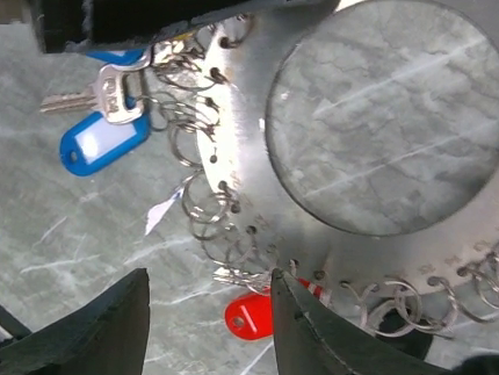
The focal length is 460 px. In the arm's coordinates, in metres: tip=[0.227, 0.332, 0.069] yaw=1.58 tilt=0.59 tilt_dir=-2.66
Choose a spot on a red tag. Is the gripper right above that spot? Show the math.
Red tag: pixel (247, 315)
Where the gripper would land: (250, 223)
Offset right in the picture ~ 0.000 m
Offset up in the picture ~ -0.045 m
Picture right, in the arm's axes = (cos(yaw), sin(yaw)) = (cos(1.58), sin(1.58)) = (-0.009, 1.000)
Picture up, in the arm's axes = (-sin(yaw), cos(yaw)) = (-1.000, -0.009)
Move = offset right * picture right + offset up * picture up = 0.000 * (-0.009, 1.000) + (-0.045) * (-1.000, -0.009) = (0.045, 0.000) m
Target = tip + move = (0.227, 0.332) + (0.045, 0.000) = (0.272, 0.332) m
Distance to move = sqrt(0.045**2 + 0.000**2) = 0.045 m
Lined up (within 0.02 m)? 0.045 >= 0.02, so no
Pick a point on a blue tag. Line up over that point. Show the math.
Blue tag: pixel (93, 143)
Where the gripper would land: (250, 223)
Offset right in the picture ~ -0.072 m
Offset up in the picture ~ 0.032 m
Picture right, in the arm's axes = (cos(yaw), sin(yaw)) = (cos(1.58), sin(1.58)) = (-0.009, 1.000)
Picture up, in the arm's axes = (-sin(yaw), cos(yaw)) = (-1.000, -0.009)
Move = offset right * picture right + offset up * picture up = -0.072 * (-0.009, 1.000) + 0.032 * (-1.000, -0.009) = (-0.031, -0.072) m
Target = tip + move = (0.227, 0.332) + (-0.031, -0.072) = (0.196, 0.260) m
Distance to move = sqrt((-0.031)**2 + (-0.072)**2) = 0.078 m
Lined up already (within 0.02 m)? 0.078 >= 0.02, so no
